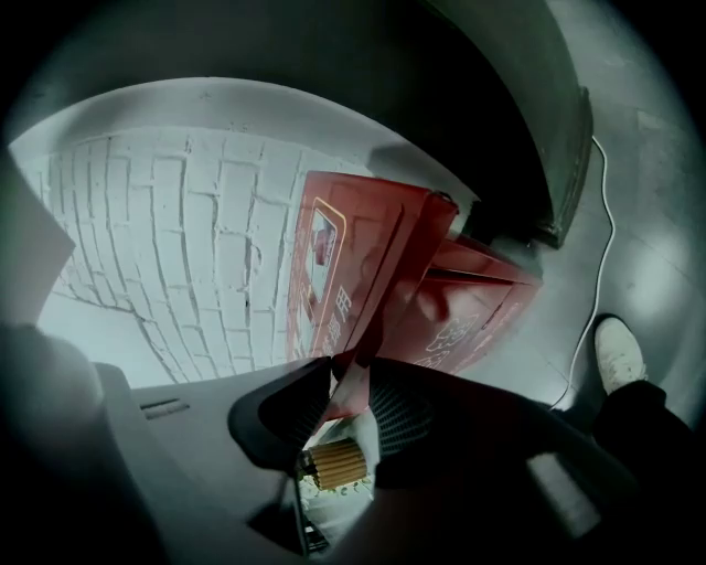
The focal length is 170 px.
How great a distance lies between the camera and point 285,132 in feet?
0.683

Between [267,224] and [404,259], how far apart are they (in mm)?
295

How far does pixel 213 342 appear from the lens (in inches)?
14.77

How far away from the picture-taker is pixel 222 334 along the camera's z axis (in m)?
0.376

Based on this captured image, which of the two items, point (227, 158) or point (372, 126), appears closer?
point (227, 158)

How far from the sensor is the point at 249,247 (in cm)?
29.6

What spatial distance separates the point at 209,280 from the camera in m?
0.286

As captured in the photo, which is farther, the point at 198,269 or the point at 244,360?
the point at 244,360

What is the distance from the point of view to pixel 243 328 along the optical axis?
0.394 m

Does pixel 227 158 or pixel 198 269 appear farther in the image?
pixel 198 269

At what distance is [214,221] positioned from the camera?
0.781ft

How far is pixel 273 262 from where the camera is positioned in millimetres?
334

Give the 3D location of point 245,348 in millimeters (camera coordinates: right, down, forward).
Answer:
(-333, 216, 437)

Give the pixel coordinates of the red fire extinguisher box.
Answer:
(371, 275)

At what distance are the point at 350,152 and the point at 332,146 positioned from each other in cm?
3.7

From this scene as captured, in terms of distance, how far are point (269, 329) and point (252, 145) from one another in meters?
0.436

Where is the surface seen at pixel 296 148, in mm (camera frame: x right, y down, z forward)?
(-97, -218, 232)

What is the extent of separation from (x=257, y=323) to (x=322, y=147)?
44.0 cm
